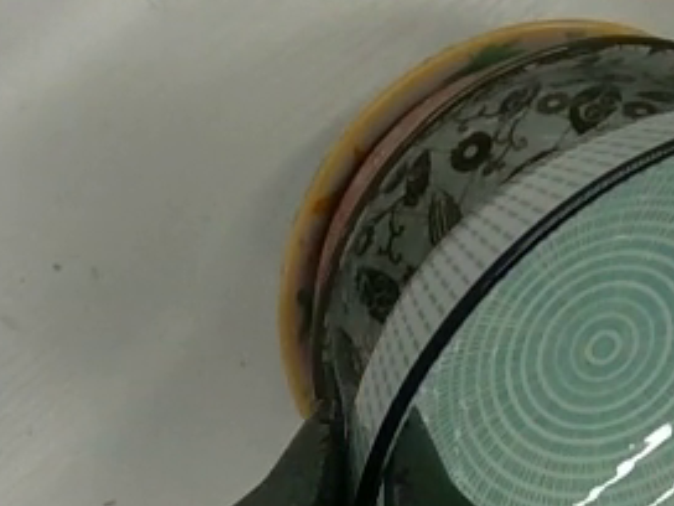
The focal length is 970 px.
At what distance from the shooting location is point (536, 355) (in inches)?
6.58

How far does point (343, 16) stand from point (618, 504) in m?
0.13

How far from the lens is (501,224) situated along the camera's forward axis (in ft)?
0.39

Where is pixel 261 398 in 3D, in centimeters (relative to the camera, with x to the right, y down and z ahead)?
(-2.0, 3.9, 25.7)

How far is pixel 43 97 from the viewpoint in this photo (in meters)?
0.23

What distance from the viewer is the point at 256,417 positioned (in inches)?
10.18

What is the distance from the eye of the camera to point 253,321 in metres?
0.25

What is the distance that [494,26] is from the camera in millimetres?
244

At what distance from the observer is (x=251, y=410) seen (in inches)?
10.16

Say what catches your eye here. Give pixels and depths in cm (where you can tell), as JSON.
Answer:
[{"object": "orange-rimmed bowl", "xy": [323, 199]}, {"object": "black-and-white floral bowl", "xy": [462, 174], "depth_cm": 14.8}]

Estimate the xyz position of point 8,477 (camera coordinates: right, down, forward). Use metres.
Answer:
(-0.083, 0.057, 0.249)

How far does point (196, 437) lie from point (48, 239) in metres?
0.06

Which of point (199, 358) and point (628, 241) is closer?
point (628, 241)

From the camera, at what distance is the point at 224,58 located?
0.23 m

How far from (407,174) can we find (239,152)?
88 millimetres

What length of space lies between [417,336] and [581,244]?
0.183ft

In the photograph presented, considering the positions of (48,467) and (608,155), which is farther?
(48,467)

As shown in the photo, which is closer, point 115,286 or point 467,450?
point 467,450
